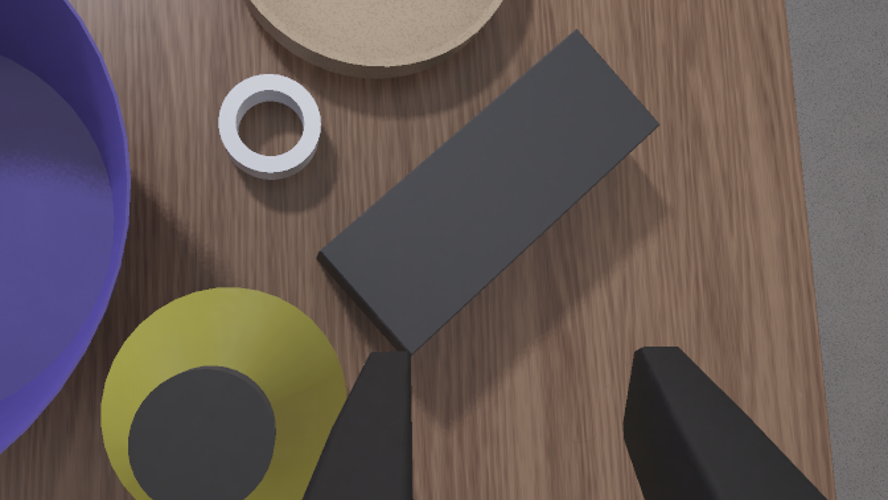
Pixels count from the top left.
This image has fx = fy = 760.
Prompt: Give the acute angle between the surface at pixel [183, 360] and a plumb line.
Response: 28°

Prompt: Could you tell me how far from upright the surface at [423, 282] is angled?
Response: 90°

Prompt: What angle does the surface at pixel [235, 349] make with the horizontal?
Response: 62°

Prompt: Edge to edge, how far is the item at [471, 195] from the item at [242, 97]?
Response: 3.8 centimeters

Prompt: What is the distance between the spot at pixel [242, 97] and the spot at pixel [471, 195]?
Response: 11.7 centimeters

